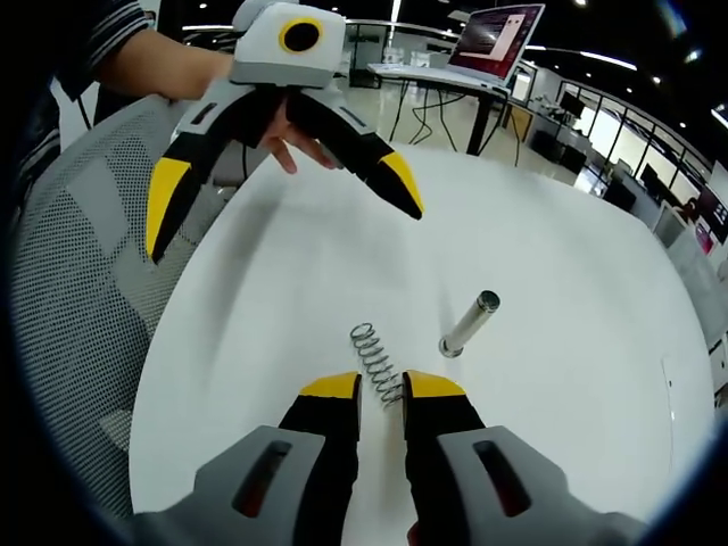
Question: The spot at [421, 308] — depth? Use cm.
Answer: The spot at [421, 308] sits about 16.5 cm away.

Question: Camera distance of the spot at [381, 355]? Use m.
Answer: 0.139 m or so.

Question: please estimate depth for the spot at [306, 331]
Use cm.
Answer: Approximately 14.6 cm.

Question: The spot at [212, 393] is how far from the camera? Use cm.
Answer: The spot at [212, 393] sits about 10.8 cm away.

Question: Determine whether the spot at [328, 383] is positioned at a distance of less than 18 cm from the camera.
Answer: Yes.

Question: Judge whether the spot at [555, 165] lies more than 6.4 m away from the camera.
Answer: No.

